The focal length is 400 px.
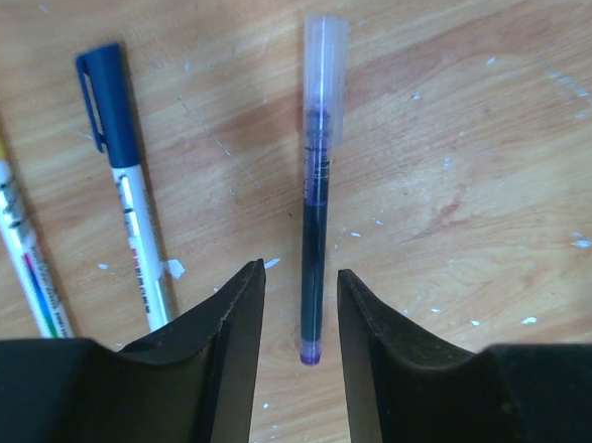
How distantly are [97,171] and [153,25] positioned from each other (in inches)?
2.29

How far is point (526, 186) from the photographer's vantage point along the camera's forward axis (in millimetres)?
160

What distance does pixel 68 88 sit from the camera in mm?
142

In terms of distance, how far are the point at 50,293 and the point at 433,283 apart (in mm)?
162

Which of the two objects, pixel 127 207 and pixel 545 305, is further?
pixel 545 305

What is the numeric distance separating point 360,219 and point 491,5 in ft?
0.30

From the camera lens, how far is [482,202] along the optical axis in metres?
0.16

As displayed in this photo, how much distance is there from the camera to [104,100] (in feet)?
0.44

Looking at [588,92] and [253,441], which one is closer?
[588,92]

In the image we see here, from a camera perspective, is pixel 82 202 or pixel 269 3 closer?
pixel 269 3

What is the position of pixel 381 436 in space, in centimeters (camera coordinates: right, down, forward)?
(1.4, 3.5, 6.3)

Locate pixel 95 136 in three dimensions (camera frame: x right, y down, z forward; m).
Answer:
(-0.070, -0.030, 0.138)

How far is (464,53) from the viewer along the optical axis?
142 millimetres

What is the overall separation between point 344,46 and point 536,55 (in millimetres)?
71

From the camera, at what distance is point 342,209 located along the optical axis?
0.16m

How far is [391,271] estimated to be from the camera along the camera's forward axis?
17.1cm

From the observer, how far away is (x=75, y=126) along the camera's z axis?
146mm
